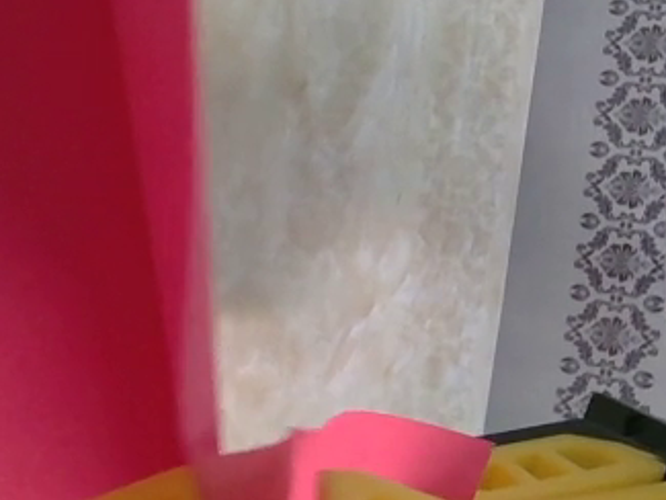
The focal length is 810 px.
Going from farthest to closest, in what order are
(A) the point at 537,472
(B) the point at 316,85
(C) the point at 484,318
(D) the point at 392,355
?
(C) the point at 484,318 > (D) the point at 392,355 > (B) the point at 316,85 > (A) the point at 537,472

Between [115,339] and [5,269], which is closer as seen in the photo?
[5,269]

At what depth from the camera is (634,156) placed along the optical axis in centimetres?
66.3

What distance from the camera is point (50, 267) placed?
6.30 inches

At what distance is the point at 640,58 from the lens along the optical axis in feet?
2.168

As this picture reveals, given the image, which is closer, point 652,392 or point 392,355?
point 392,355

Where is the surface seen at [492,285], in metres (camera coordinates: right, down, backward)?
(0.109, 0.024, -0.570)

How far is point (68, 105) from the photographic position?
158 millimetres

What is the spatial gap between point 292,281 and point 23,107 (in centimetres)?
13.5

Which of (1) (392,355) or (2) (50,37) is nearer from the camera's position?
(2) (50,37)

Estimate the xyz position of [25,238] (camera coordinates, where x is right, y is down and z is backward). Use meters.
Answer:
(-0.060, -0.002, -0.153)

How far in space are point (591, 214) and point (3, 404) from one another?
0.588 metres

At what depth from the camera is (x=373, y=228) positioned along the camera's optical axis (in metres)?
0.334

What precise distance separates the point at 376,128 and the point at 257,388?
11.9 centimetres

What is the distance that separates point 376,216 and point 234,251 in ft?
0.373

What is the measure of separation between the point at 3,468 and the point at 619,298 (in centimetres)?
58.6

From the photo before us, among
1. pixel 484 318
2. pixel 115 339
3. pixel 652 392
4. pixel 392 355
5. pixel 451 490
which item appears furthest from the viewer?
pixel 652 392

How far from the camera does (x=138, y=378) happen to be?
0.641 ft

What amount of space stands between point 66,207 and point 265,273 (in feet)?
0.313

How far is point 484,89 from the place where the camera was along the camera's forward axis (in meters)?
0.472

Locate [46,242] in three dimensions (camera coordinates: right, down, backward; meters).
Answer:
(-0.058, -0.001, -0.158)

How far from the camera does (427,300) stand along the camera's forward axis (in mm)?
421

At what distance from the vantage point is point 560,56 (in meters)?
0.680
